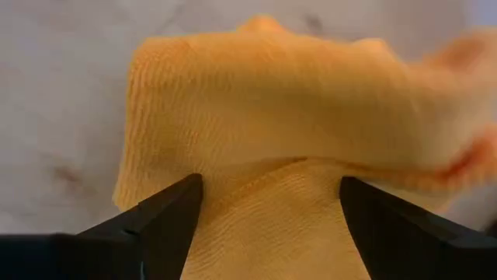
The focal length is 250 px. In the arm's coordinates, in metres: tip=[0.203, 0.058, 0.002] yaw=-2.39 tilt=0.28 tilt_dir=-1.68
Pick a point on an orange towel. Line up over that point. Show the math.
Orange towel: at (272, 194)
Where the gripper would land: (273, 182)
Offset right in the picture: about -0.001 m
Offset up in the picture: about -0.005 m
Picture right, in the arm's axes = (cos(yaw), sin(yaw)) = (cos(-2.39), sin(-2.39)) = (-0.731, -0.683)
Picture up, in the arm's axes = (-sin(yaw), cos(yaw)) = (0.683, -0.731)
Move = offset right * picture right + offset up * picture up = -0.001 * (-0.731, -0.683) + (-0.005) * (0.683, -0.731) = (-0.003, 0.004) m
Target = tip + move = (0.203, 0.058) + (-0.003, 0.004) = (0.200, 0.062) m
Distance to move = sqrt((-0.003)^2 + 0.004^2) = 0.005 m
Lined up to begin with (within 0.02 m)? 0.005 < 0.02, so yes
